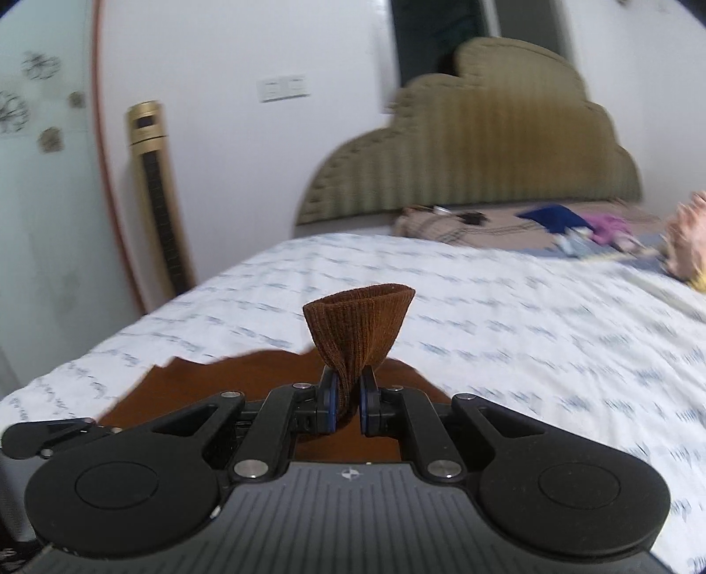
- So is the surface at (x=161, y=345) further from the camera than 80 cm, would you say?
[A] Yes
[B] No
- [B]
